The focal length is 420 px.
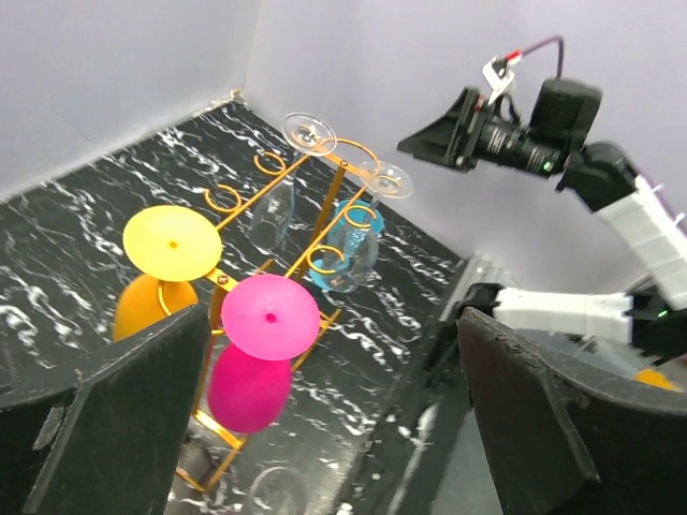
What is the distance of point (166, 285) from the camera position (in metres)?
0.348

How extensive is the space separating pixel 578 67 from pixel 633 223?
1.130ft

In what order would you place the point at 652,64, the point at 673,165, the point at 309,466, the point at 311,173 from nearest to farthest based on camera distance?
1. the point at 309,466
2. the point at 652,64
3. the point at 673,165
4. the point at 311,173

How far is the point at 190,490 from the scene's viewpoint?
52.4 cm

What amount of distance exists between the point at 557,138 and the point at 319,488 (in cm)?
55.5

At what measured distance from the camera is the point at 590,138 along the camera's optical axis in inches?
29.81

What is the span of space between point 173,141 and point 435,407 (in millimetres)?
756

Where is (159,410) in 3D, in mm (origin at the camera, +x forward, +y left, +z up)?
(109, 46, -39)

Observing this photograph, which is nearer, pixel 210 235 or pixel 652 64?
pixel 210 235

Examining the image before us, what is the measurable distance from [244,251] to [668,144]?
76.1 centimetres

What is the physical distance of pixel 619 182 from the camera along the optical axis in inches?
19.70

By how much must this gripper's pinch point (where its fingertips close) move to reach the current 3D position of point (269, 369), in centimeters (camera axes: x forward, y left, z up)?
(21.9, 5.6, -7.7)

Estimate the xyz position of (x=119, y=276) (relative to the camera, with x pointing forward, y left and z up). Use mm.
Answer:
(671, 346, -26)

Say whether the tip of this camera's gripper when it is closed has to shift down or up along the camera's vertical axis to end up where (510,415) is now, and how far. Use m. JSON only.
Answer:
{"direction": "down", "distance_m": 0.019}

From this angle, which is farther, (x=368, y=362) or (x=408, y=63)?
(x=408, y=63)

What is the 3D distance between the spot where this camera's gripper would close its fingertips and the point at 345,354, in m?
0.595

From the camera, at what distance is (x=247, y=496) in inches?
21.35

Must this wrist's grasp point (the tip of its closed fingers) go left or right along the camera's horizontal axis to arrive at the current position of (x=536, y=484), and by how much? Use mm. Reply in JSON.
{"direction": "right", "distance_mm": 45}

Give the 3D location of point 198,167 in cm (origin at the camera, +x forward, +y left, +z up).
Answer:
(88.3, 28.9, 19.4)

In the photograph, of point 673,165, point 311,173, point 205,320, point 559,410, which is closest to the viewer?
point 559,410

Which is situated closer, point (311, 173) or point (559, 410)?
point (559, 410)

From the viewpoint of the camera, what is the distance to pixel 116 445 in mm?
88

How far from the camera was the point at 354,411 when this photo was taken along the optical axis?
0.668m

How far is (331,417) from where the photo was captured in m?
0.648

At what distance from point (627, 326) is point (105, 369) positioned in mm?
688

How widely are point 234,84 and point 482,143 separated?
761 mm

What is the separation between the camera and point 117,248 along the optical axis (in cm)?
70.1
